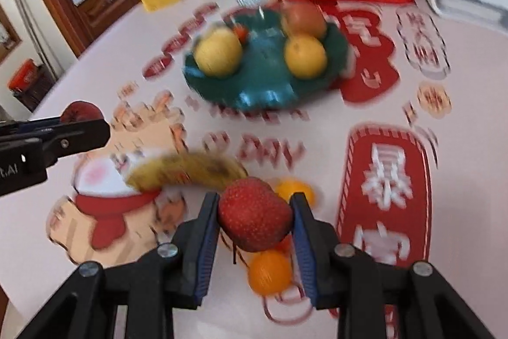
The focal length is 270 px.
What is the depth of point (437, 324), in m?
0.040
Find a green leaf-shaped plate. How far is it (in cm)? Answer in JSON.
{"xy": [262, 84], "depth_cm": 34.8}
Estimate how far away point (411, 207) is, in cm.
21.8
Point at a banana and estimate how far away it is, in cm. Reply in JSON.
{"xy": [213, 171], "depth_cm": 25.0}
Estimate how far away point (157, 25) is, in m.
0.556
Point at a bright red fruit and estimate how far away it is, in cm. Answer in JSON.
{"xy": [254, 216], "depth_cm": 9.7}
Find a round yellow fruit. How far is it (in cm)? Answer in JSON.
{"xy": [305, 55], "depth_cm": 30.9}
